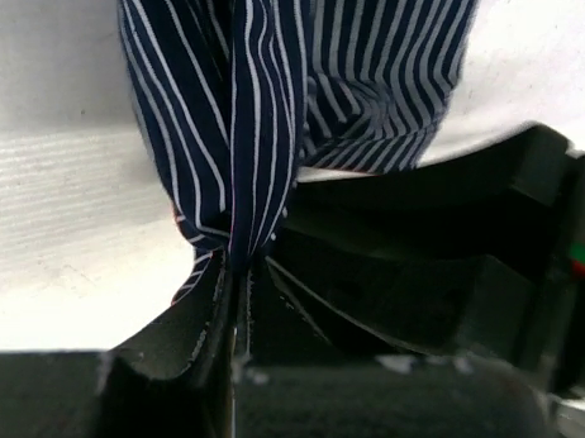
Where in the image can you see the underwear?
(301, 43)

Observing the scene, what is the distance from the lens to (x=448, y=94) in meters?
0.217

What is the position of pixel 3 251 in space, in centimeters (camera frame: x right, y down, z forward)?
(-10.4, 1.2, 17.2)

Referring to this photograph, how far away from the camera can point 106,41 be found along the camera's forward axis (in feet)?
0.439

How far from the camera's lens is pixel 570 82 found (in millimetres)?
273

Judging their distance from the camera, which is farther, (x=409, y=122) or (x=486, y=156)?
(x=409, y=122)

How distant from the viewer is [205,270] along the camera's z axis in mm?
122

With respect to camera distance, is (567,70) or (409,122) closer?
(409,122)

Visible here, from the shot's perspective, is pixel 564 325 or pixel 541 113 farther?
pixel 541 113

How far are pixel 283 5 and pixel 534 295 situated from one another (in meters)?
0.099

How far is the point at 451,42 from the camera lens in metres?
0.196

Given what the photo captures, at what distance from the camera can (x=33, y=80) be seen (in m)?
0.132

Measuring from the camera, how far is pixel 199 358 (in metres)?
0.072

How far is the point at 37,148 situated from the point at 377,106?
0.122 meters

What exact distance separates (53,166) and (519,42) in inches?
7.91

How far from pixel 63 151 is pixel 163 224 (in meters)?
0.058

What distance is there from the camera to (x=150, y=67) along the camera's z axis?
0.421 ft

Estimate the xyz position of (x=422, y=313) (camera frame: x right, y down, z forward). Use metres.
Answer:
(0.029, 0.021, 0.114)
